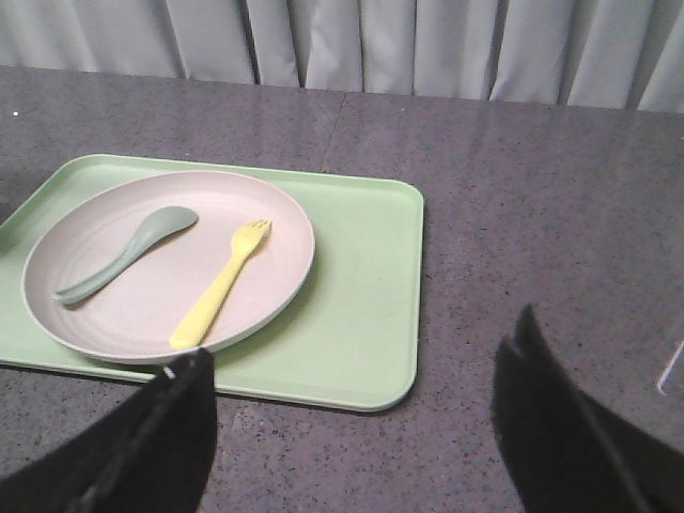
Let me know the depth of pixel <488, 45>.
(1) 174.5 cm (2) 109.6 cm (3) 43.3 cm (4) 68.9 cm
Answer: 4
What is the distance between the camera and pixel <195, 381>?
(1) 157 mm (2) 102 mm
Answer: 2
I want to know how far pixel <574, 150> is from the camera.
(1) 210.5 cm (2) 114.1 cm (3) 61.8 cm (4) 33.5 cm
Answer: 3
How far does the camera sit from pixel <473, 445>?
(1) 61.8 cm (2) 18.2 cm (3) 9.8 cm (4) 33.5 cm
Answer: 4
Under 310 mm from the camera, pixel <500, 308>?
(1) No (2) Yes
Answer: 1
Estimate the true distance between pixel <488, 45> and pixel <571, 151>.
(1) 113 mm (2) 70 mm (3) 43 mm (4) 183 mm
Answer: 4
